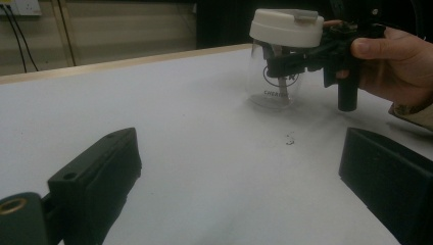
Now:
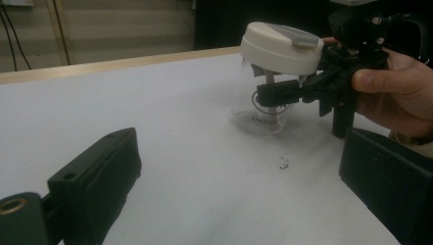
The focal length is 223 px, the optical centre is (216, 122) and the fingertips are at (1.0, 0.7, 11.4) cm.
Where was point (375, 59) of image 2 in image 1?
[372, 30]
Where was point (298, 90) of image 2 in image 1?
[303, 60]
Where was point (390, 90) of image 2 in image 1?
[387, 56]
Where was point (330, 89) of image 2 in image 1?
[331, 55]
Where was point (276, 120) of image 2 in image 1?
[286, 93]
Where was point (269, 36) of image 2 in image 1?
[274, 14]
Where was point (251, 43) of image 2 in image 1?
[260, 23]
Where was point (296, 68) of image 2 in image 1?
[300, 41]
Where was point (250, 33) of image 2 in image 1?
[258, 15]
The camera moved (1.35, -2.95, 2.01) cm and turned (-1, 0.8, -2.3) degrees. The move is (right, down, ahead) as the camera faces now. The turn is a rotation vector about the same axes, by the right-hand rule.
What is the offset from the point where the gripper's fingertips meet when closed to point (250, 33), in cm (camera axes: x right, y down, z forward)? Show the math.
Same point in image 1: (258, 15)
Lens distortion: small
Without the rotation = (258, 15) rotated by (1, -0.8, 2.3) degrees = (259, 12)
Disparity in y = 12 - 33 = -21 px
Pixels from centre = 12 - 122 = -110 px
Depth = (focal length × move down - pixels from centre × move ahead) / disparity = (223 × (-2.95) - (-110) × 2.01) / (-21) = (-657.85 - (-221.1)) / (-21) = -436.75 / (-21) = 20.8 cm
Right of the camera = (x - centre x) × depth / focal length = (250 - 216) × 20.8 / 223 = 3.2 cm
Down from the camera = (y - centre y) × depth / focal length = (33 - 122) × 20.8 / 223 = -8.3 cm
From the fingertips = (right, down, depth) - fingertips = (3.2, -8.3, 20.8) - (1.0, 0.7, 11.4) = (2.2, -9.0, 9.4) cm
Between the fingers? no
